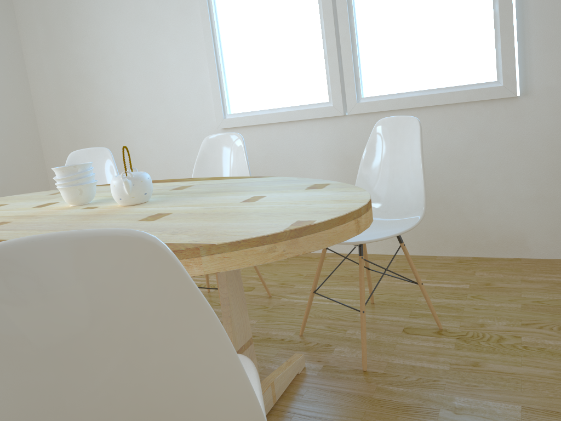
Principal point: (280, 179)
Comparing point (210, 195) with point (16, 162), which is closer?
point (210, 195)

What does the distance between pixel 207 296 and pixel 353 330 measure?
0.96 m

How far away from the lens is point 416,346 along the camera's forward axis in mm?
1931

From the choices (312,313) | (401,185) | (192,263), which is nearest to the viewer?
(192,263)

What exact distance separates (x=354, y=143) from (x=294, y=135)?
1.35ft

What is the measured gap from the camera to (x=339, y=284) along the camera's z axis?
8.76 feet

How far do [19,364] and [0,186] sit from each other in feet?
12.6

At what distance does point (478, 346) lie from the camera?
1.87 metres

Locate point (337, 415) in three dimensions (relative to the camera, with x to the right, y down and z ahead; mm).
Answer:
(186, 765, 1574)

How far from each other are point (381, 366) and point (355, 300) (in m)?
0.63

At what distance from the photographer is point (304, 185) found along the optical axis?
1.69m

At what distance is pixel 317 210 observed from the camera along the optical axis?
1278 mm

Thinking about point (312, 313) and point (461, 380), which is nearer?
point (461, 380)

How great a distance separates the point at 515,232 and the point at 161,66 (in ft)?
8.51

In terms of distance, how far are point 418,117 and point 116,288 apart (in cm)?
249

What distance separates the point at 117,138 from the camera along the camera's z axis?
3.86 metres

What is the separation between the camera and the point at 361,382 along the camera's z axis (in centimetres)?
174

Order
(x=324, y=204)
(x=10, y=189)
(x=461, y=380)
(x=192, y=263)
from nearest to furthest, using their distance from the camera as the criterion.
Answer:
(x=192, y=263) < (x=324, y=204) < (x=461, y=380) < (x=10, y=189)

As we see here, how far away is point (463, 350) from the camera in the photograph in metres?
1.86

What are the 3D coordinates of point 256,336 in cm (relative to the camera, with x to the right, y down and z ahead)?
(-11, 71, 218)

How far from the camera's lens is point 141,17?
3534mm

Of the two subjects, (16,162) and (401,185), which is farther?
(16,162)

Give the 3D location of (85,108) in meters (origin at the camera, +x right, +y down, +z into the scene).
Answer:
(-1.59, -0.58, 3.95)
